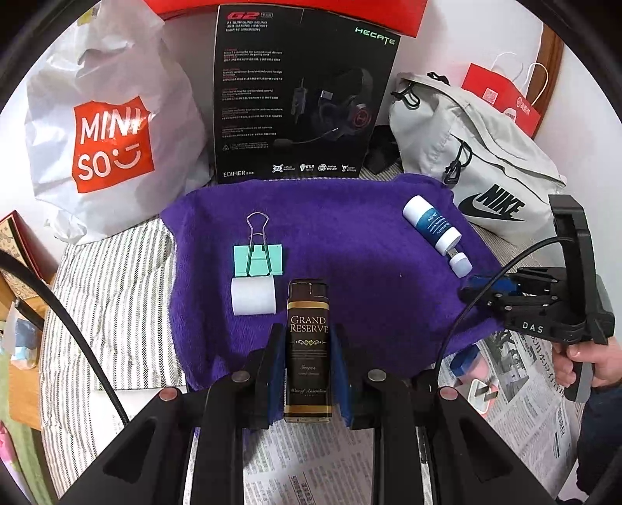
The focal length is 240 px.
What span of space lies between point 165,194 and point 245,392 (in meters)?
0.231

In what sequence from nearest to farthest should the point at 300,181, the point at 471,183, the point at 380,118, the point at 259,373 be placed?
the point at 259,373
the point at 300,181
the point at 471,183
the point at 380,118

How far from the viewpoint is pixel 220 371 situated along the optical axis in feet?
0.423

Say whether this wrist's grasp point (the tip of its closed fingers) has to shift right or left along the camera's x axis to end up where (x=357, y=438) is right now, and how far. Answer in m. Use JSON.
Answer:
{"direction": "right", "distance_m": 0.036}

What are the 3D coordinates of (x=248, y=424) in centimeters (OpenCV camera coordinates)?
(-1.9, 5.1, 6.5)

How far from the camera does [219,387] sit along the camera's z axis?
0.230ft

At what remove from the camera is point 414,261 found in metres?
0.243

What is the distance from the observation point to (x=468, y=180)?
0.873 ft

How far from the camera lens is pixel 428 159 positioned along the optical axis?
28.0 cm

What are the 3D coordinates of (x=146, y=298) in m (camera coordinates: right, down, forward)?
(-0.144, 0.025, 0.179)

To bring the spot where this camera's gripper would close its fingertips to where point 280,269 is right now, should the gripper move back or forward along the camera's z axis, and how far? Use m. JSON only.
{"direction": "forward", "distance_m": 0.074}

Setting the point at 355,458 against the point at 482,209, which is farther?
the point at 482,209

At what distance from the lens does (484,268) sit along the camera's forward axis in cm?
23.6

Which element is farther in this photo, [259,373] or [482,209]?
[482,209]

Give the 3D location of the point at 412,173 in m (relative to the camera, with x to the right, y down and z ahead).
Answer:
(0.153, -0.140, 0.302)

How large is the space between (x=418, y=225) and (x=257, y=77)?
0.251m

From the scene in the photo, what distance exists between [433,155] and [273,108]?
0.220 m

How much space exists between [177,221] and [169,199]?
0.056m

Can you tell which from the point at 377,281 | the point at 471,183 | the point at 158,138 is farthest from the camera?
the point at 471,183

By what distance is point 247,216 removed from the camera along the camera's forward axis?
0.235 meters

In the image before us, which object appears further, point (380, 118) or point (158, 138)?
point (380, 118)

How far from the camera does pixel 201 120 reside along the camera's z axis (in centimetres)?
20.5

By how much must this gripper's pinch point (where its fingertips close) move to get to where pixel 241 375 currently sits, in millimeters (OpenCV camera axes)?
(-23, 3, -53)

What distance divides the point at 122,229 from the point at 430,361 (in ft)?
1.132

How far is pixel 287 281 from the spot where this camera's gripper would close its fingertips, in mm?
80

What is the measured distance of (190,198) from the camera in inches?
8.13

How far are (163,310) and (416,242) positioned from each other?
0.907ft
